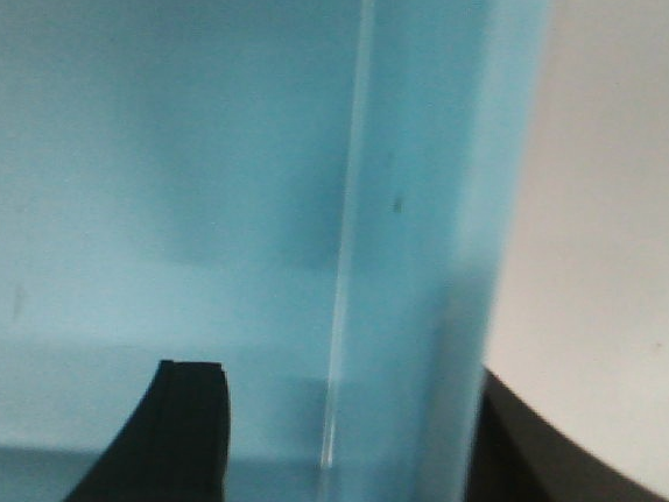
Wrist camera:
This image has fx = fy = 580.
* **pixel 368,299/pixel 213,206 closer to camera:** Pixel 368,299.
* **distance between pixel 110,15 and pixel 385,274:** 107mm.
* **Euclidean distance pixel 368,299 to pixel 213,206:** 57mm.
